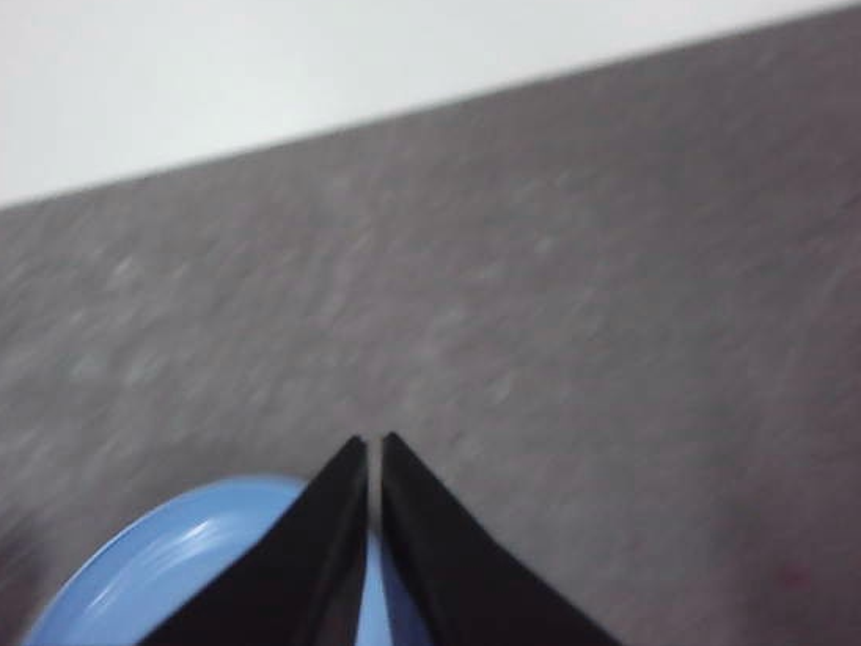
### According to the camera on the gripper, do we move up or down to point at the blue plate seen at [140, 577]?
Down

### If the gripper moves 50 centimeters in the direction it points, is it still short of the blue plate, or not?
No

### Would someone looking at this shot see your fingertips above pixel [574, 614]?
Yes

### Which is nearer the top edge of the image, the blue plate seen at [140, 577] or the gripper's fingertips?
The gripper's fingertips

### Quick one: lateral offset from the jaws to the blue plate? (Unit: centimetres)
Left by 12.5 centimeters

